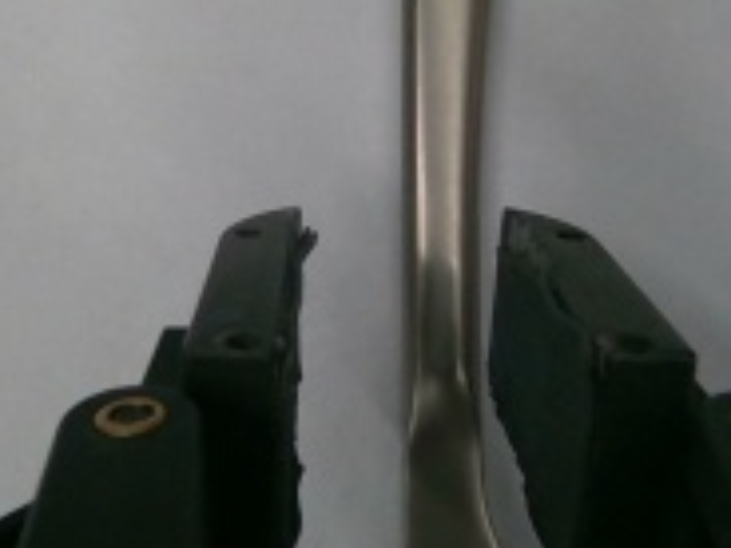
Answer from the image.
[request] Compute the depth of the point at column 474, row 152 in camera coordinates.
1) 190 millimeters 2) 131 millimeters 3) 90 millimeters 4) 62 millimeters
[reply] 2
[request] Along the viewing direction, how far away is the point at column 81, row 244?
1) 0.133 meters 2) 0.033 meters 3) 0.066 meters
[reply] 1
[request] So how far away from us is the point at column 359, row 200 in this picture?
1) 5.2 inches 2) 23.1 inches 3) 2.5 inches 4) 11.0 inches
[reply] 1
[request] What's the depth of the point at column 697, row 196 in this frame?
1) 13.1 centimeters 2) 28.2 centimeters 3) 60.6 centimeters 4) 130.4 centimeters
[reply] 1
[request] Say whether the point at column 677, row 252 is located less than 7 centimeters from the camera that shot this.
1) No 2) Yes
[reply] 1
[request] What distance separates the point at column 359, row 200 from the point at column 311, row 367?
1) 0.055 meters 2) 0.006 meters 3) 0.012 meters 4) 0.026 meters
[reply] 4
